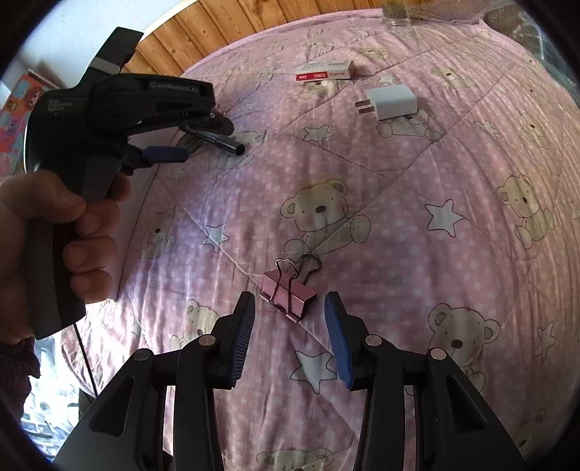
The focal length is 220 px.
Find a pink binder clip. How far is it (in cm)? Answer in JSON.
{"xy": [290, 296], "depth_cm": 13.1}
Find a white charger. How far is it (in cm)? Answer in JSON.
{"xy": [395, 100], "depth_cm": 15.2}
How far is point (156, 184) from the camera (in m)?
0.264
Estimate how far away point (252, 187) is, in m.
0.188
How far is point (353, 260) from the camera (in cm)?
13.4
